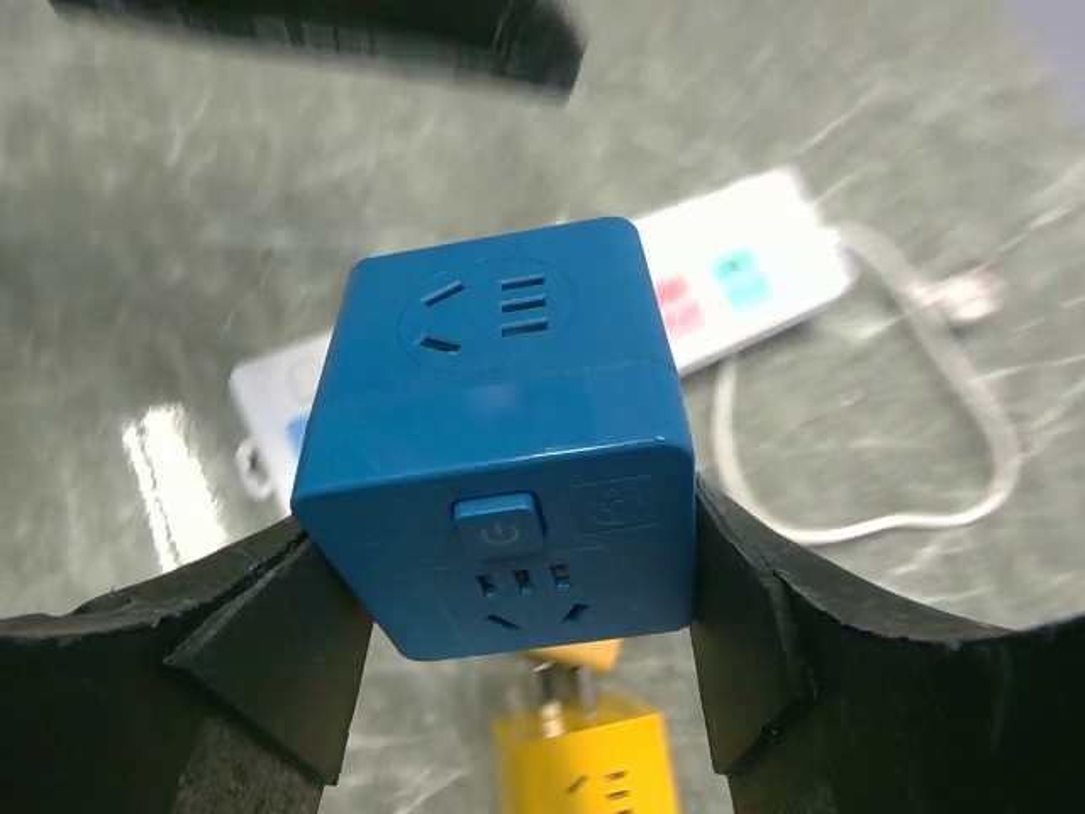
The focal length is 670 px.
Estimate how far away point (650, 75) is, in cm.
40.7
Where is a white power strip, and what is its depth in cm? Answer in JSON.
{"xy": [743, 262], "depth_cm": 34.0}
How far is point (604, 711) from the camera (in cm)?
26.6
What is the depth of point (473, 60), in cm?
12.8
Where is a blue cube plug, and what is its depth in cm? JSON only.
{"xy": [495, 482], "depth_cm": 9.4}
